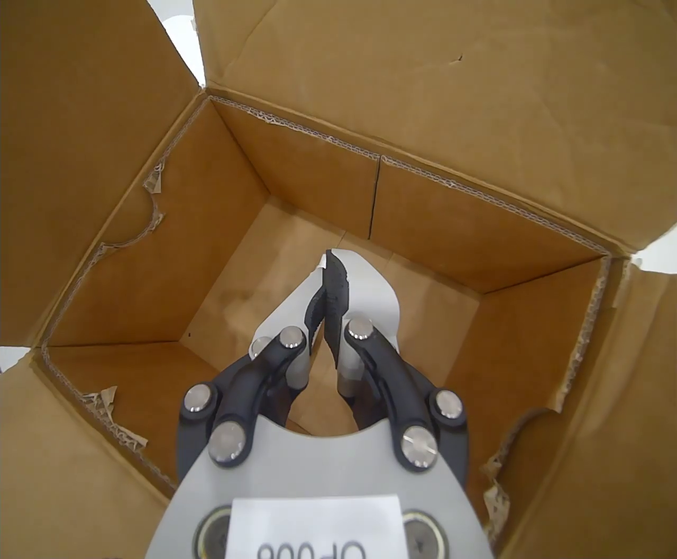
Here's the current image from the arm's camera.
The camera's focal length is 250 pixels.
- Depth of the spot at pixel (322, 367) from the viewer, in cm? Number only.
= 28.2
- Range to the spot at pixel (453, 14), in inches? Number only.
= 4.0
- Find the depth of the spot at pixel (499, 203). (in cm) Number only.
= 14.3
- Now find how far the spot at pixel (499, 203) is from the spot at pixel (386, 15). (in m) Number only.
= 0.113
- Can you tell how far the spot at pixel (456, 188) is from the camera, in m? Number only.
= 0.149
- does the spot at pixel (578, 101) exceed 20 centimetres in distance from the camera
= No
